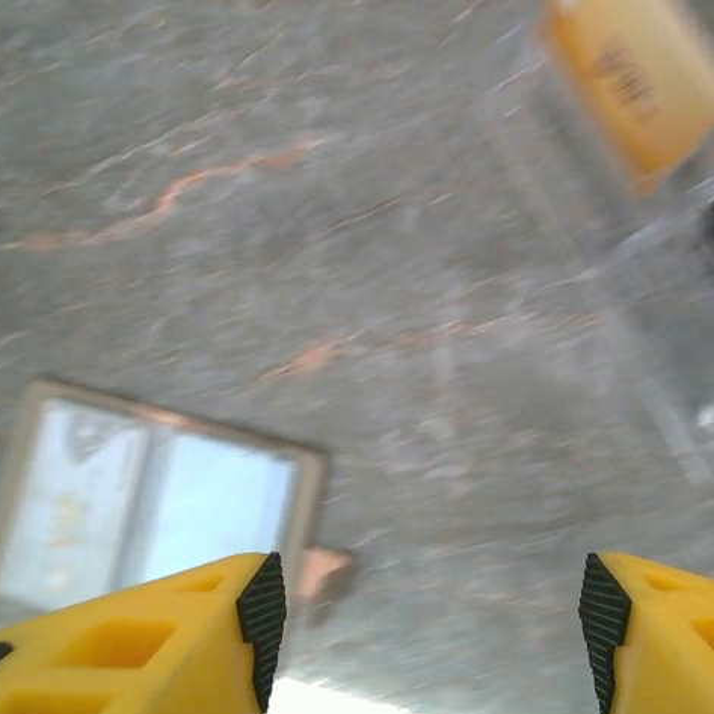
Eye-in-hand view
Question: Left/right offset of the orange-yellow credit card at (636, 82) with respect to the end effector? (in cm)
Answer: Right by 7 cm.

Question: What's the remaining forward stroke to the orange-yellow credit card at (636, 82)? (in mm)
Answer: About 158 mm.

